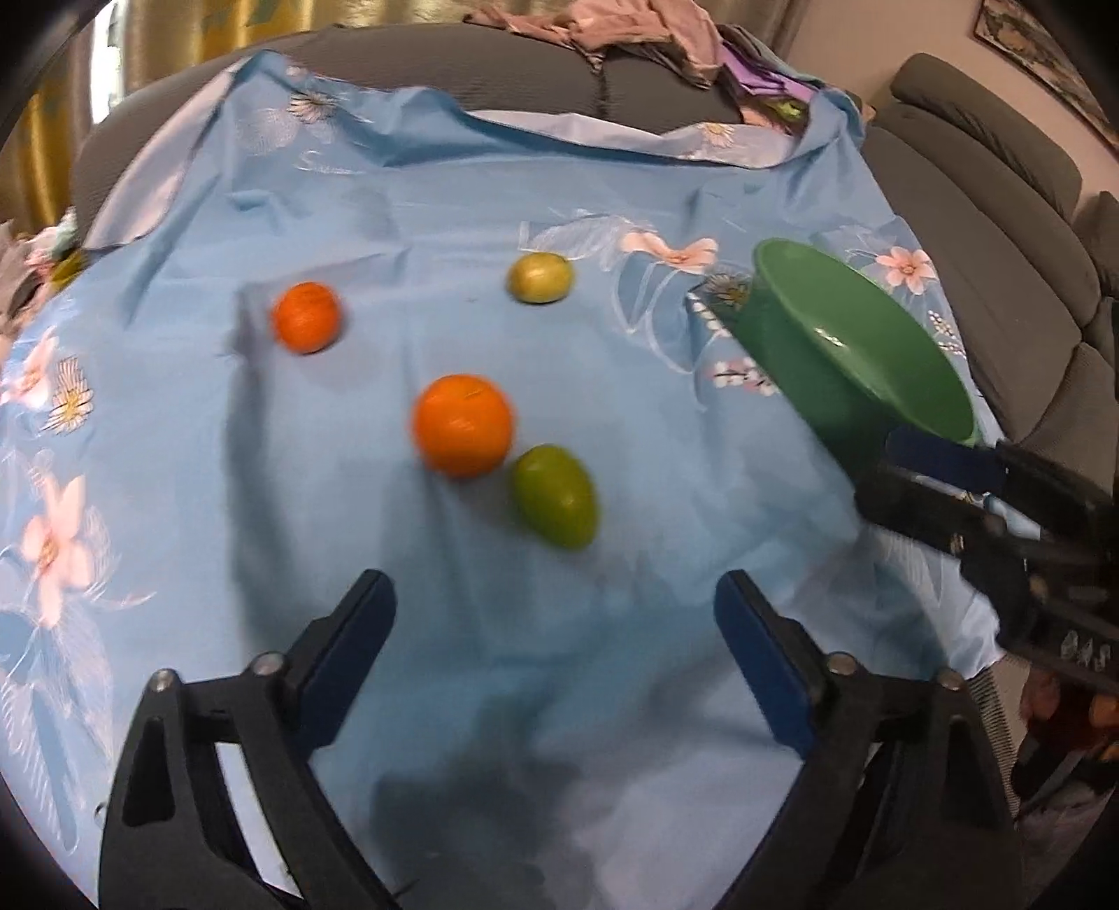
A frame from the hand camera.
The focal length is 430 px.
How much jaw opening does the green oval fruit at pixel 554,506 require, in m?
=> 0.033 m
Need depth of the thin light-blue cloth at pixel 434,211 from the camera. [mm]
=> 313 mm
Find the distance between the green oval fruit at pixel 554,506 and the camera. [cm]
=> 16.7 cm
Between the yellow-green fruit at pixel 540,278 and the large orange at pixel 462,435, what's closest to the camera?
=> the large orange
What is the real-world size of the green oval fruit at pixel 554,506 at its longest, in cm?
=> 4.6 cm
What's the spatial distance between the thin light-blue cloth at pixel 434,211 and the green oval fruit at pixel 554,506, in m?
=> 0.292 m
